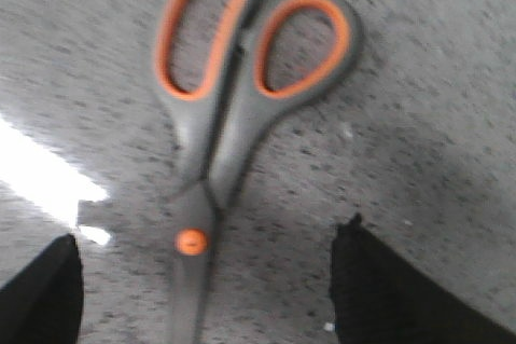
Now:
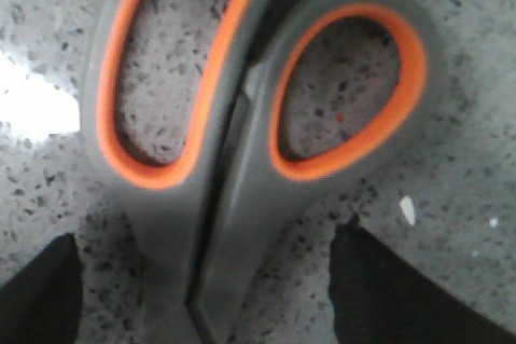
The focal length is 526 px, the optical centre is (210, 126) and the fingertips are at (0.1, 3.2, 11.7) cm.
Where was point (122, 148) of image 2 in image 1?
[168, 80]
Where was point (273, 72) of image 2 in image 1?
[258, 34]
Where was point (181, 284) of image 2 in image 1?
[199, 164]
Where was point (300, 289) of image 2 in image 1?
[276, 180]
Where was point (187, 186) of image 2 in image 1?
[205, 99]
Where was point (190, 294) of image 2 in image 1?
[204, 173]
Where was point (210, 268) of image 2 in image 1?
[217, 154]
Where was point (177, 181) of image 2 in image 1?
[199, 96]
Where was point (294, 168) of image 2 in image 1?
[270, 92]
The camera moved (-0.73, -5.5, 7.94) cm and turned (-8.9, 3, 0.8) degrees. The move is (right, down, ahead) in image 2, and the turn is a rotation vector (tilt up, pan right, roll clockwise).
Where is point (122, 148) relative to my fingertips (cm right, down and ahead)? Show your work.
In image 1: (168, 80)
Lens distortion: small
Corrected for the turn = (168, 80) rotated by (8.9, -3, -0.8) degrees = (137, -4)
Parallax in y = -4 - 148 = -152 px
Pixels from centre = -4 - 126 = -130 px
Depth = (focal length * move down - pixels from centre * move ahead) / parallax = (526 * (-5.5) - (-130) * 7.94) / (-152) = (-2893 - (-1032.2)) / (-152) = -1860.8 / (-152) = 12.2 cm
Right of the camera = (x - centre x) * depth / focal length = (122 - 210) * 12.2 / 526 = -2.0 cm
Down from the camera = (y - centre y) * depth / focal length = (148 - 126) * 12.2 / 526 = 0.5 cm
From the fingertips = (right, down, depth) - fingertips = (-2.0, 0.5, 12.2) - (0.1, 3.2, 11.7) = (-2.1, -2.7, 0.5) cm
Between the fingers? no
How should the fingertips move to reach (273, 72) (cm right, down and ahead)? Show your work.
In image 1: (258, 34)
Lens distortion: small
Corrected for the turn = (258, 34) rotated by (8.9, -3, -0.8) degrees = (230, -53)
Parallax in y = -53 - 72 = -125 px
Pixels from centre = -53 - 126 = -179 px
Depth = (focal length * move down - pixels from centre * move ahead) / parallax = (526 * (-5.5) - (-179) * 7.94) / (-125) = (-2893 - (-1421.26)) / (-125) = -1471.74 / (-125) = 11.8 cm
Right of the camera = (x - centre x) * depth / focal length = (273 - 210) * 11.8 / 526 = 1.4 cm
Down from the camera = (y - centre y) * depth / focal length = (72 - 126) * 11.8 / 526 = -1.2 cm
From the fingertips = (right, down, depth) - fingertips = (1.4, -1.2, 11.8) - (0.1, 3.2, 11.7) = (1.3, -4.4, 0.1) cm
Between the fingers? no
